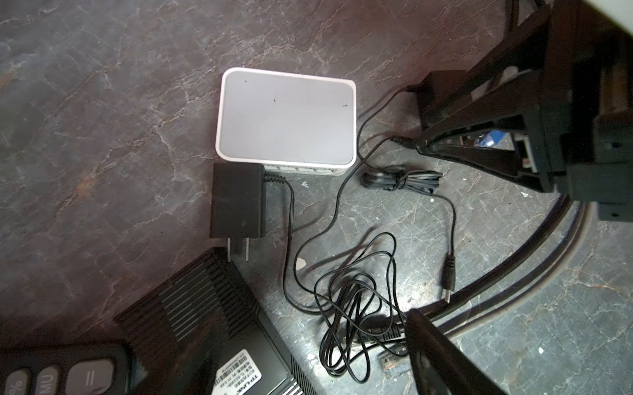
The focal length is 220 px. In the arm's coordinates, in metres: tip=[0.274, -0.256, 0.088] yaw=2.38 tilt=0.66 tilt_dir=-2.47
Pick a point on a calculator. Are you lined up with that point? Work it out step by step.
Calculator: at (51, 372)
Where the gripper would land if lowered vertically: (300, 287)
Gap right in the picture: about -0.147 m
Gap up in the picture: about -0.038 m
Picture right, in the arm's axes = (cos(yaw), sin(yaw)) = (cos(2.38), sin(2.38)) = (-0.724, 0.690)
Picture up, in the arm's axes = (-sin(yaw), cos(yaw)) = (-0.690, -0.724)
Move = gap right * picture right + gap up * picture up = -0.147 * (-0.724, 0.690) + (-0.038) * (-0.690, -0.724) = (0.133, -0.074) m
New position = tip + move = (0.274, -0.256) + (0.133, -0.074) = (0.407, -0.330) m
Distance to move = sqrt(0.133^2 + (-0.074)^2) = 0.152 m
Lined up (within 0.02 m)? 0.152 >= 0.02, so no
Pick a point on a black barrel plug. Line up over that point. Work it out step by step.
Black barrel plug: at (399, 140)
Where the gripper would land if lowered vertically: (300, 287)
Gap right in the picture: about 0.088 m
Gap up in the picture: about 0.115 m
Picture right, in the arm's axes = (cos(yaw), sin(yaw)) = (cos(2.38), sin(2.38)) = (-0.724, 0.690)
Picture up, in the arm's axes = (-sin(yaw), cos(yaw)) = (-0.690, -0.724)
Move = gap right * picture right + gap up * picture up = 0.088 * (-0.724, 0.690) + 0.115 * (-0.690, -0.724) = (-0.143, -0.023) m
New position = tip + move = (0.274, -0.256) + (-0.143, -0.023) = (0.131, -0.279) m
Distance to move = sqrt((-0.143)^2 + (-0.023)^2) = 0.145 m
Lined up before the move (within 0.02 m)? 0.145 >= 0.02, so no
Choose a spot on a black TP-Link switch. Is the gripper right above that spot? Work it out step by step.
Black TP-Link switch: at (198, 298)
Where the gripper would land if lowered vertically: (300, 287)
Gap right in the picture: about -0.066 m
Gap up in the picture: about -0.001 m
Picture right, in the arm's axes = (cos(yaw), sin(yaw)) = (cos(2.38), sin(2.38)) = (-0.724, 0.690)
Picture up, in the arm's axes = (-sin(yaw), cos(yaw)) = (-0.690, -0.724)
Move = gap right * picture right + gap up * picture up = -0.066 * (-0.724, 0.690) + (-0.001) * (-0.690, -0.724) = (0.048, -0.045) m
New position = tip + move = (0.274, -0.256) + (0.048, -0.045) = (0.322, -0.301) m
Distance to move = sqrt(0.048^2 + (-0.045)^2) = 0.066 m
Lined up (within 0.02 m)? 0.066 >= 0.02, so no
